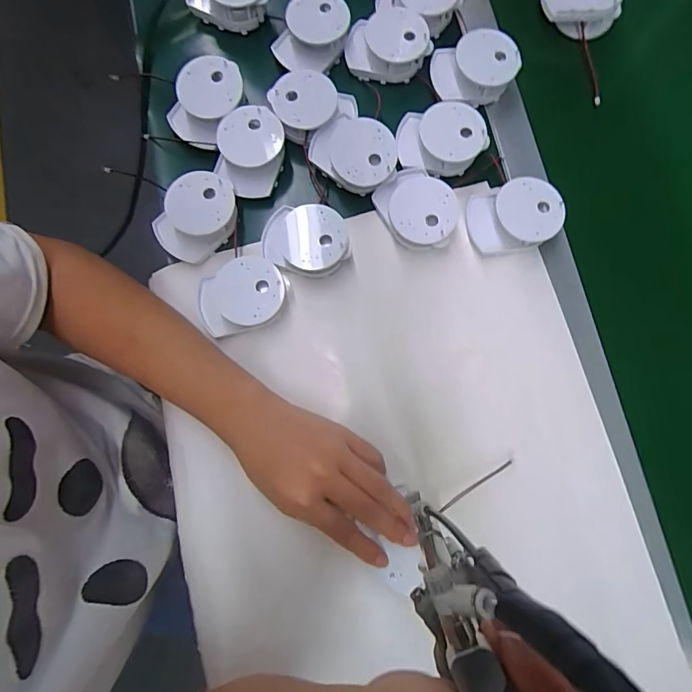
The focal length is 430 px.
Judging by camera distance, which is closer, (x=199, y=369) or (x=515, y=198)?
(x=199, y=369)

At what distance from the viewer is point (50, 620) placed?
0.280 meters

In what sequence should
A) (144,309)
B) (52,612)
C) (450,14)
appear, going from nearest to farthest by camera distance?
1. (52,612)
2. (144,309)
3. (450,14)

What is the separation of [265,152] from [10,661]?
417 millimetres

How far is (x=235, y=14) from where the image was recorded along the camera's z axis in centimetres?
45.1

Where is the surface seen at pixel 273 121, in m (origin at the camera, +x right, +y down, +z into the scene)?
(-0.070, -0.216, 0.419)

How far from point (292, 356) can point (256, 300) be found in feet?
0.214

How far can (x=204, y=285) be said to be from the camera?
0.417 metres

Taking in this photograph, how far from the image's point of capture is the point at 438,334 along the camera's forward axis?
0.423 metres

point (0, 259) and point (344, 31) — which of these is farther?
point (344, 31)

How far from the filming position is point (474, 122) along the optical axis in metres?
0.414

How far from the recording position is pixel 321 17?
444mm

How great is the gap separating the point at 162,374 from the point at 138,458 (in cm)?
12.3

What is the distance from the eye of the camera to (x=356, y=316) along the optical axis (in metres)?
0.430

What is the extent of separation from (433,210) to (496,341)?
136 millimetres

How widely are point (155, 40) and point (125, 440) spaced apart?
0.422 metres

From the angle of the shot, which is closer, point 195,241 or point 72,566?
point 72,566

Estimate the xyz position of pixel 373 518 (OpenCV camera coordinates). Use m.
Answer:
(0.021, 0.133, 0.335)

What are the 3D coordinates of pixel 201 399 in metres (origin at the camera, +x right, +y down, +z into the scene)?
(-0.120, 0.044, 0.359)

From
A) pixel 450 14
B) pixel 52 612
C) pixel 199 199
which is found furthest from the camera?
pixel 450 14

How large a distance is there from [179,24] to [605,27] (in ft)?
1.507

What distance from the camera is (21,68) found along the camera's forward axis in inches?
49.74

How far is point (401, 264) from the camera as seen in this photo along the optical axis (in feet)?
1.411
